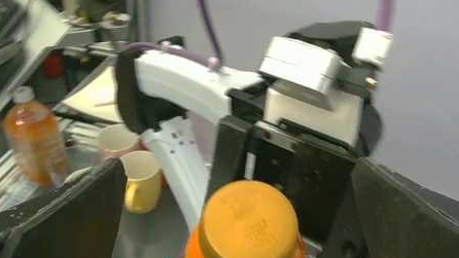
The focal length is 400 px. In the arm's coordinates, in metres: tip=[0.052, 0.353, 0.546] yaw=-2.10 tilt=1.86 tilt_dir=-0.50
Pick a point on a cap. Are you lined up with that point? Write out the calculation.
Cap: at (249, 223)
Spot straight below the gripper: (230, 209)
Offset right in the picture ≈ 0.007 m
Offset up in the picture ≈ -0.005 m
Picture right, in the arm's axes = (cos(yaw), sin(yaw)) = (cos(-2.10), sin(-2.10)) = (-0.505, -0.863)
Picture up, in the arm's axes = (-sin(yaw), cos(yaw)) = (0.863, -0.505)
Move = offset right · picture right + offset up · picture up = 0.007 · (-0.505, -0.863) + (-0.005) · (0.863, -0.505) = (-0.008, -0.004) m
Goal = tip + move = (0.052, 0.353) + (-0.008, -0.004) = (0.044, 0.349) m
Length of the move = √((-0.008)² + (-0.004)²) = 0.009 m
Lined up (within 0.02 m)? 0.009 < 0.02, so yes
